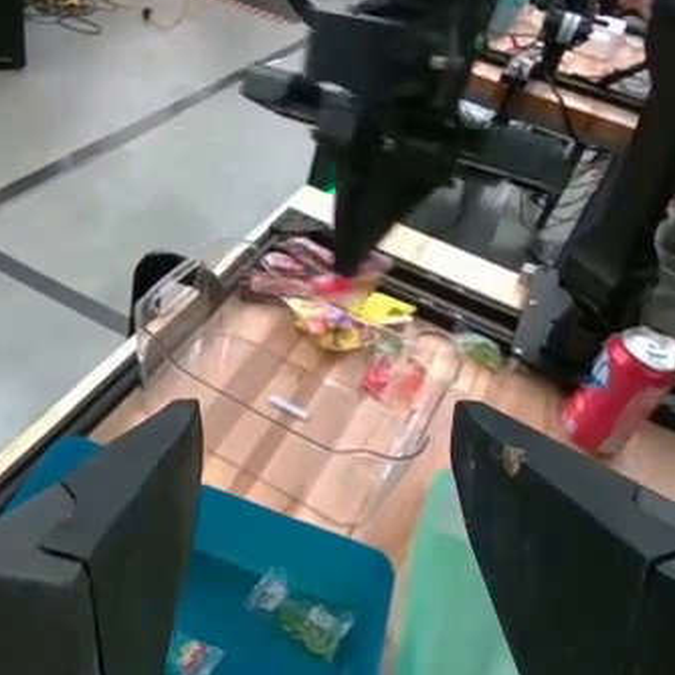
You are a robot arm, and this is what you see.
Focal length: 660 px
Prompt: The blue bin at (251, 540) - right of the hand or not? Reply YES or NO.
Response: NO

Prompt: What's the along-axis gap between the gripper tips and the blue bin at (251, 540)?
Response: The blue bin at (251, 540) is 298 mm ahead.

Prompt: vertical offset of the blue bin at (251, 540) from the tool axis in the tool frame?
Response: Go 259 mm down.

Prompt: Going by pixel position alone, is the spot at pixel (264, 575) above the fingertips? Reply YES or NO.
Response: NO.

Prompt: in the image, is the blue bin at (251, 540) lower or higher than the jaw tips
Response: In the image, the blue bin at (251, 540) appears lower than the jaw tips.

